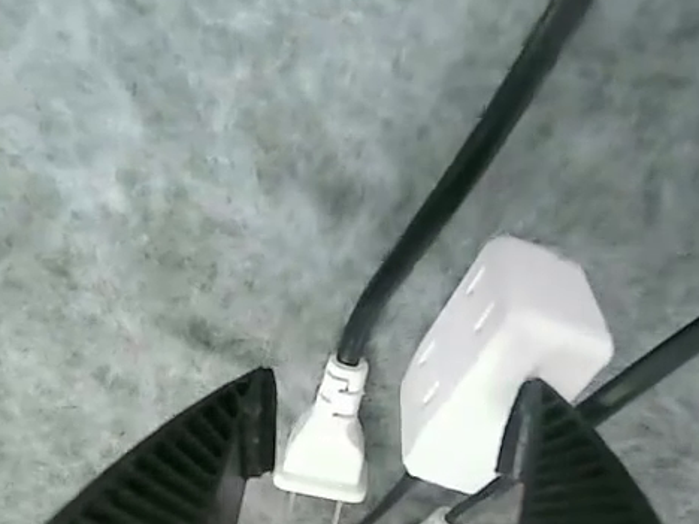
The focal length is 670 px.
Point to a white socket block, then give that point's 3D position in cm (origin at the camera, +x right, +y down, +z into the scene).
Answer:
[499,353], at (2.7, 1.6, 12.1)

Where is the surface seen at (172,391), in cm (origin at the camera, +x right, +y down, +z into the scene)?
(-4.4, 3.2, 16.6)

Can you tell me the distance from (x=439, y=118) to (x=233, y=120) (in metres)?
0.038

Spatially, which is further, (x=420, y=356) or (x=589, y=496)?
(x=420, y=356)

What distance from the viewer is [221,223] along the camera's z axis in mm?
139

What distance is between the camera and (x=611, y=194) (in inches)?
5.13

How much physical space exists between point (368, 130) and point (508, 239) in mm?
36

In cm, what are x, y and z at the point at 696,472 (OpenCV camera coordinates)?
(8.6, 5.2, 16.8)

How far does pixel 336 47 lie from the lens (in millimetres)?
118

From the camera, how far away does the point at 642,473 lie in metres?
0.170

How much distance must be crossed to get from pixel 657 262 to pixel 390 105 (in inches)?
2.48

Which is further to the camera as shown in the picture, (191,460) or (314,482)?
(314,482)

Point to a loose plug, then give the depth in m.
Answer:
[321,451], 0.160 m

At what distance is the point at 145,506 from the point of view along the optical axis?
9.0 centimetres

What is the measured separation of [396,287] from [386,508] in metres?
0.074

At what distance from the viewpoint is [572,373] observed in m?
0.121

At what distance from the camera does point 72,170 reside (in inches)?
5.28

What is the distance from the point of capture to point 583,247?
5.37 inches

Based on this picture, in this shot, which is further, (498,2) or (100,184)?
(100,184)
